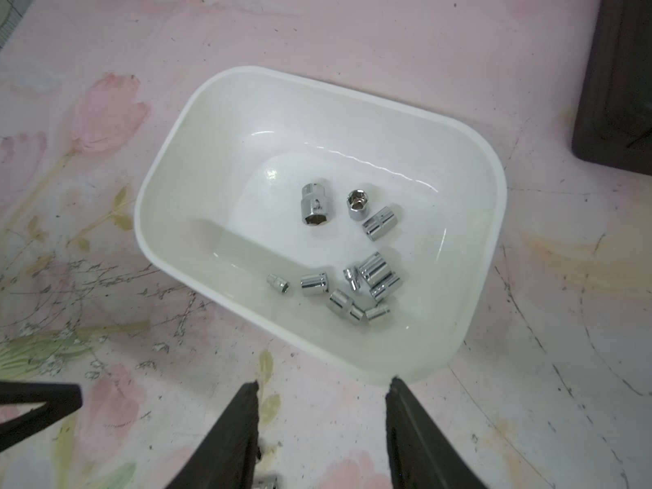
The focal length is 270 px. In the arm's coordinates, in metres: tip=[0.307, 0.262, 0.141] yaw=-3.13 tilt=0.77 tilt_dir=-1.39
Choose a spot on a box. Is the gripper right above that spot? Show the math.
Box: at (274, 220)
Spot straight below the gripper: (338, 370)
Offset right in the image ≈ -0.065 m
Offset up in the image ≈ 0.113 m
Image right, in the arm's axes = (cos(yaw), sin(yaw)) = (cos(-3.13), sin(-3.13)) = (-1.000, -0.012)
Image up, in the arm's axes = (-sin(yaw), cos(yaw)) = (0.012, -1.000)
Move = offset right × image right + offset up × image up = -0.065 × (-1.000, -0.012) + 0.113 × (0.012, -1.000) = (0.066, -0.112) m
New position = tip + move = (0.307, 0.262) + (0.066, -0.112) = (0.373, 0.150) m
Length of the move = √(0.066² + (-0.112)²) = 0.130 m
Lined up (within 0.02 m)? 0.130 ≥ 0.02, so no
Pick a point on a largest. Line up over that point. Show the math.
Largest: at (313, 203)
Spot straight below the gripper: (338, 370)
Offset right in the image ≈ -0.026 m
Offset up in the image ≈ 0.122 m
Image right, in the arm's axes = (cos(yaw), sin(yaw)) = (cos(-3.13), sin(-3.13)) = (-1.000, -0.012)
Image up, in the arm's axes = (-sin(yaw), cos(yaw)) = (0.012, -1.000)
Move = offset right × image right + offset up × image up = -0.026 × (-1.000, -0.012) + 0.122 × (0.012, -1.000) = (0.027, -0.122) m
New position = tip + move = (0.307, 0.262) + (0.027, -0.122) = (0.334, 0.140) m
Length of the move = √(0.027² + (-0.122)²) = 0.125 m
Already lined up (within 0.02 m)? 0.125 ≥ 0.02, so no
